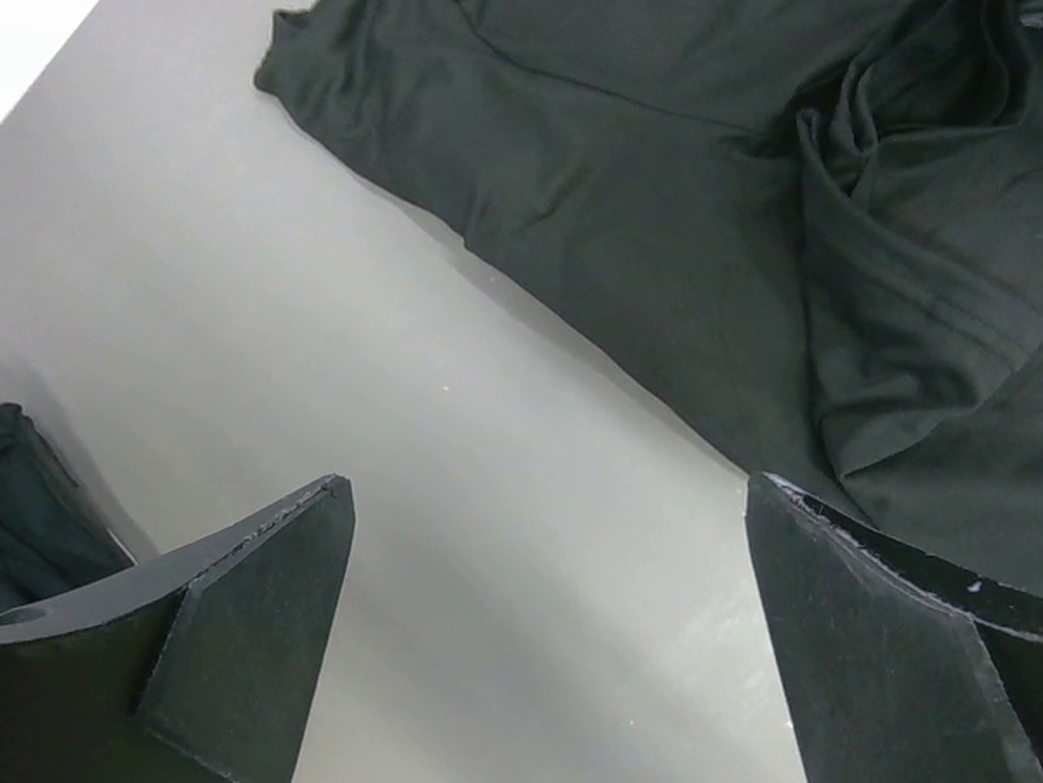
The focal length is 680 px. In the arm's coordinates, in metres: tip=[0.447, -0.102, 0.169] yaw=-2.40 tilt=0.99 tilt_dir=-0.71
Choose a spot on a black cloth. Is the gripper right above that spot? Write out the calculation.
Black cloth: at (707, 214)
Spot straight below the gripper: (610, 485)
Offset right in the picture ≈ 0.043 m
Offset up in the picture ≈ 0.108 m
Picture right, in the arm's axes = (cos(yaw), sin(yaw)) = (cos(-2.40), sin(-2.40)) = (-0.737, -0.675)
Picture up, in the arm's axes = (-sin(yaw), cos(yaw)) = (0.675, -0.737)
Move = offset right × picture right + offset up × picture up = 0.043 × (-0.737, -0.675) + 0.108 × (0.675, -0.737) = (0.041, -0.109) m
Goal = tip + move = (0.447, -0.102) + (0.041, -0.109) = (0.488, -0.211) m
Length of the move = √(0.041² + (-0.109)²) = 0.116 m
Lined up (within 0.02 m)? 0.116 ≥ 0.02, so no
